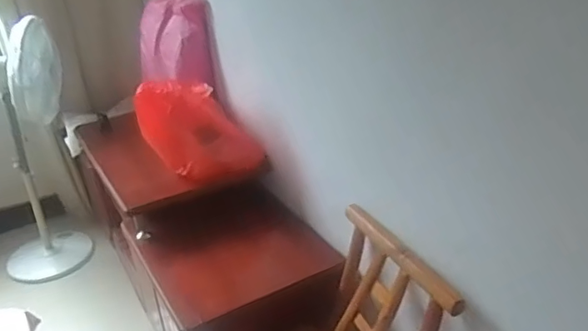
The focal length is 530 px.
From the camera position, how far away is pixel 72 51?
2.71 m

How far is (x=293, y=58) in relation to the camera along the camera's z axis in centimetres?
179.4

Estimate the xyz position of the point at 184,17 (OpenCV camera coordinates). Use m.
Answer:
(-0.411, -0.555, 1.986)

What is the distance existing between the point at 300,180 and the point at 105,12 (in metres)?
1.58

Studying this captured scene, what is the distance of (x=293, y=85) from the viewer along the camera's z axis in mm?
1796

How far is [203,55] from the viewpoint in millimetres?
2012

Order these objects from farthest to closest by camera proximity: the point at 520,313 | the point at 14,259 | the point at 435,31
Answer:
the point at 14,259 → the point at 435,31 → the point at 520,313

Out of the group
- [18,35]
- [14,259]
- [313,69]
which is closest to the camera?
[313,69]

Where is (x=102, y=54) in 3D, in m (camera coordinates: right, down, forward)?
(-0.996, -0.577, 2.746)

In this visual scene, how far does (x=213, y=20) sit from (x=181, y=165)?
0.58m

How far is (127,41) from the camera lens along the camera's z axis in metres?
2.75

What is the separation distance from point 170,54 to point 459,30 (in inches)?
44.42

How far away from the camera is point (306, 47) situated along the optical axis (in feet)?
5.71

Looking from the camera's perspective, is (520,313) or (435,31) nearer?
(520,313)

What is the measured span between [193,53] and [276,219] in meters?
0.73

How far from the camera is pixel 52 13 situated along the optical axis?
2595 millimetres

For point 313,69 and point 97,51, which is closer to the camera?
point 313,69

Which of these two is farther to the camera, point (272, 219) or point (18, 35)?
point (18, 35)

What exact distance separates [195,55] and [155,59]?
0.19 m

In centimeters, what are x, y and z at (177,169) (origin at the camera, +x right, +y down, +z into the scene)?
(-39.1, 1.3, 178.1)

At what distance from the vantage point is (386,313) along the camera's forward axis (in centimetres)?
126.1

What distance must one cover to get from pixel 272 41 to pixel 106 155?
90.2 centimetres

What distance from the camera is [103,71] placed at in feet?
9.08
